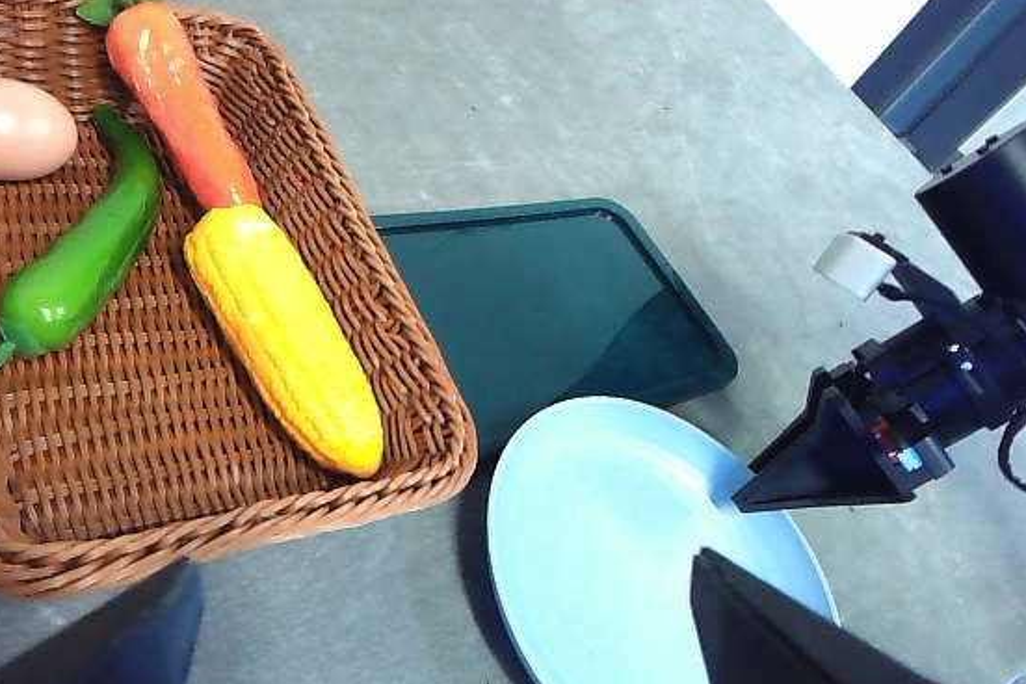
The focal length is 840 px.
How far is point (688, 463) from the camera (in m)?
0.470
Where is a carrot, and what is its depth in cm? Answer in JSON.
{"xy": [147, 45], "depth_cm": 39.2}
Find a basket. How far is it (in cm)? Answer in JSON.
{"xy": [110, 456], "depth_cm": 33.1}
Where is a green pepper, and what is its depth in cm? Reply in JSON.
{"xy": [56, 292], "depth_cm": 32.8}
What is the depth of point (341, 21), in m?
0.616
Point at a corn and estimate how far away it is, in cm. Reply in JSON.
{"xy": [263, 296], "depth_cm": 35.4}
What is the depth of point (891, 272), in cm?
40.0
